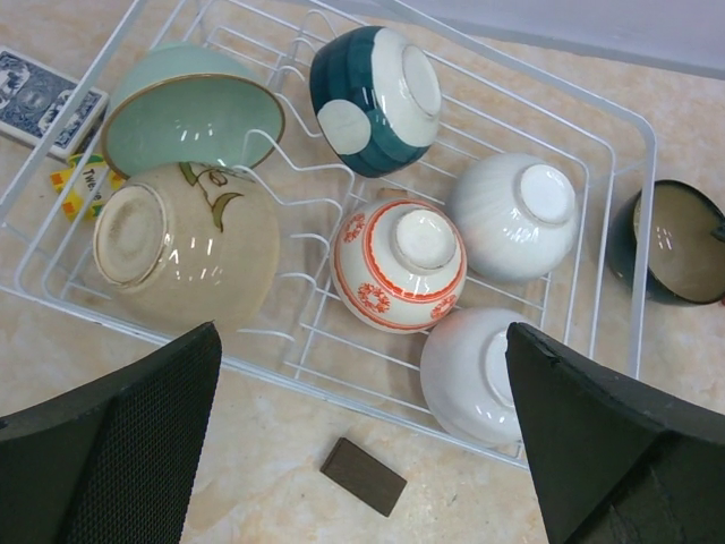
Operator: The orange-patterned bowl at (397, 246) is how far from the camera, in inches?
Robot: 13.5
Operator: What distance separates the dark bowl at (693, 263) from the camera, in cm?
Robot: 49.0
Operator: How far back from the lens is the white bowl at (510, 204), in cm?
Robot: 38.5
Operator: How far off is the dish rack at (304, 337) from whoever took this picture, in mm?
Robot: 395
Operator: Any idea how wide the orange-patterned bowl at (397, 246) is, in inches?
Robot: 4.0
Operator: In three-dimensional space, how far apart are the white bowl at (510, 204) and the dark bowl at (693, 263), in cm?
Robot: 24.6
